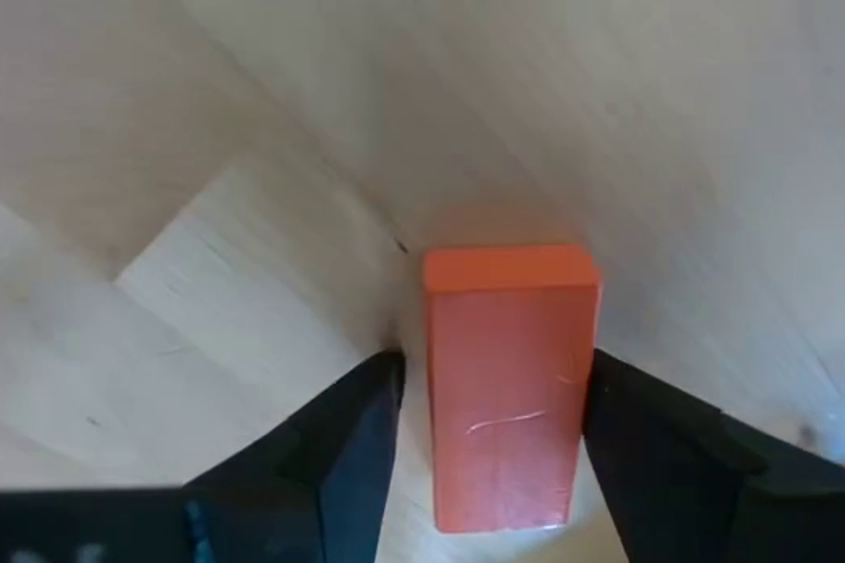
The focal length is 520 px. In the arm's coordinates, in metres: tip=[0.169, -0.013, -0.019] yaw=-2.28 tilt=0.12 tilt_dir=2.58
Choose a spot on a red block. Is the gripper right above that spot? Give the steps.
Red block: pixel (506, 381)
Going straight down, the gripper lands at: (489, 374)
Gap right in the image ≈ 0.001 m
Gap up in the image ≈ 0.011 m
Image right, in the arm's axes = (cos(yaw), sin(yaw)) = (cos(-2.28), sin(-2.28)) = (-0.651, -0.759)
Image up, in the arm's axes = (-sin(yaw), cos(yaw)) = (0.759, -0.651)
Move = gap right · image right + gap up · image up = 0.001 · (-0.651, -0.759) + 0.011 · (0.759, -0.651) = (0.008, -0.008) m
Goal = tip + move = (0.169, -0.013) + (0.008, -0.008) = (0.177, -0.021) m
Distance to move = √(0.008² + (-0.008)²) = 0.011 m
Lined up (within 0.02 m)? 0.011 < 0.02, so yes
